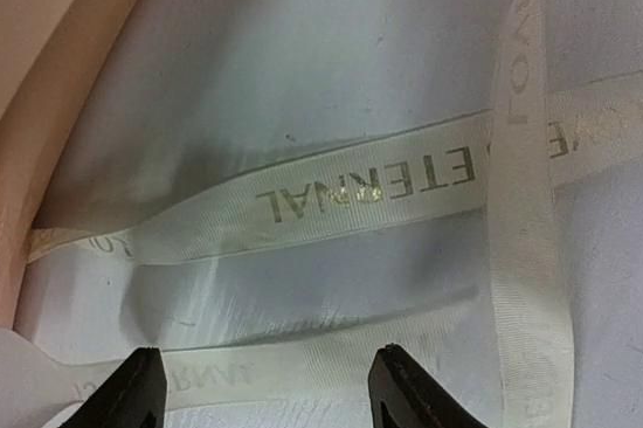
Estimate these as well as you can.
Query: Given the gripper's current pointing direction, how far ahead of the fingertips is the ribbon near column 368, row 194 (cm)? A rough figure will do. Answer in JSON.
Result: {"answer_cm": 3}
Query: How much should the hand move in the plane normal to the approach direction to point right at the ribbon near column 368, row 194 (cm)? A rough figure will do. Answer in JSON. Use signs: + is left and down.
Result: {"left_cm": -3, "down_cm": -3}
